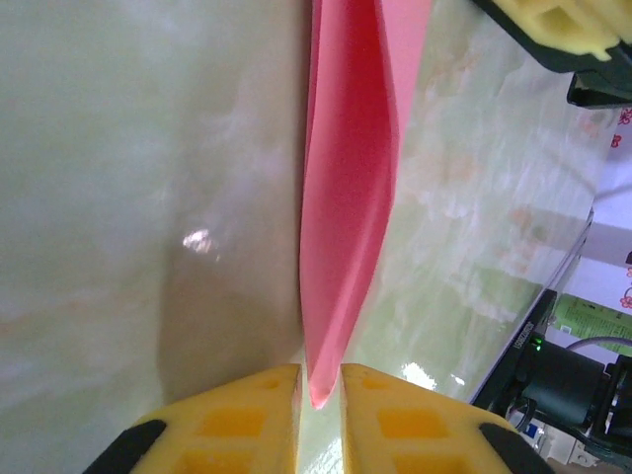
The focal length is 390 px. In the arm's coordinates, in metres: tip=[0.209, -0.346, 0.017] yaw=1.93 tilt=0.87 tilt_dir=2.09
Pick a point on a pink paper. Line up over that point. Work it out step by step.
Pink paper: pixel (367, 43)
Spot straight below the gripper: (320, 358)
Offset right in the image ≈ 0.006 m
Offset up in the image ≈ 0.070 m
Image right, in the arm's axes = (cos(yaw), sin(yaw)) = (cos(1.93), sin(1.93)) = (-0.352, 0.936)
Image up, in the arm's axes = (-sin(yaw), cos(yaw)) = (-0.936, -0.352)
Move = offset right * image right + offset up * image up = 0.006 * (-0.352, 0.936) + 0.070 * (-0.936, -0.352) = (-0.068, -0.019) m
Goal = tip + move = (0.209, -0.346) + (-0.068, -0.019) = (0.141, -0.365) m
Length of the move = sqrt((-0.068)^2 + (-0.019)^2) = 0.071 m
Already lined up (within 0.02 m)? 0.071 >= 0.02, so no
